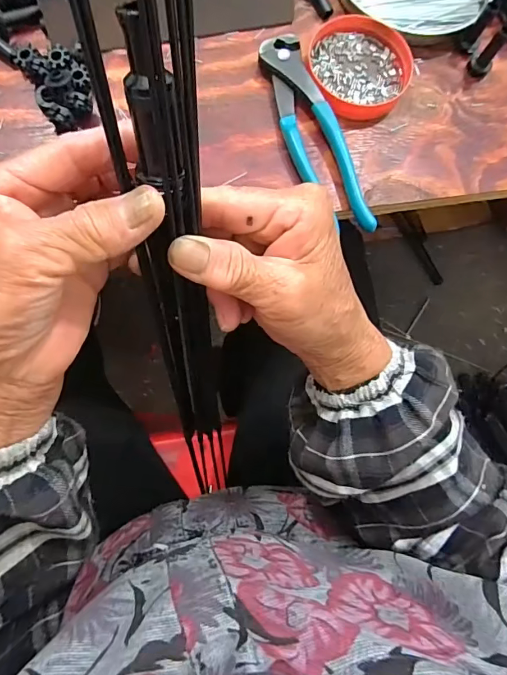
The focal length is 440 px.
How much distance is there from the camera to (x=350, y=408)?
26.2cm

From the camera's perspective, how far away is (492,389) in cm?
108.0

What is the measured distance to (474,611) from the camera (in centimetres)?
21.9

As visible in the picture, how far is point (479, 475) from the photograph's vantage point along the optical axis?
0.905 ft

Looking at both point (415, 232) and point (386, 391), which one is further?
point (415, 232)

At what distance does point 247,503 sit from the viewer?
0.376 meters

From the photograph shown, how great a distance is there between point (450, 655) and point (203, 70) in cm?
39.1

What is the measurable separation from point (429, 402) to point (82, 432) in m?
0.200

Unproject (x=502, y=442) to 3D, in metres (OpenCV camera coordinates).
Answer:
(0.534, 0.224, 0.976)

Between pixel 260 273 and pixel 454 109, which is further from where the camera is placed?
pixel 454 109

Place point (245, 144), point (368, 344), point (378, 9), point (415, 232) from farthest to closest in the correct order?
point (415, 232) → point (378, 9) → point (245, 144) → point (368, 344)

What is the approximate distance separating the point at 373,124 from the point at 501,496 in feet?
0.911

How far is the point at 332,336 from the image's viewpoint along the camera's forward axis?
229 mm

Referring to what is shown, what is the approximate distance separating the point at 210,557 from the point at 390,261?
1080 mm

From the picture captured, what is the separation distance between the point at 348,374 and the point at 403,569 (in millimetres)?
117

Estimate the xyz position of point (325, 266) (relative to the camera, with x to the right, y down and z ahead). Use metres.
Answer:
(0.034, -0.034, 0.211)

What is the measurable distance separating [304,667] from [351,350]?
144mm

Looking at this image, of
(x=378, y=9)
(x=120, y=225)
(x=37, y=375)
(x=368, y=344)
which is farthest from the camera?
(x=378, y=9)

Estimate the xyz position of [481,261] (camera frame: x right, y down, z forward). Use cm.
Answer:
(63.2, -21.5, 123.2)

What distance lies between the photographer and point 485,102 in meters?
0.360

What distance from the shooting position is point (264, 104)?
33.2 cm

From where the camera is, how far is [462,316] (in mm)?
1199

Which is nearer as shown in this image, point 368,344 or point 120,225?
point 120,225
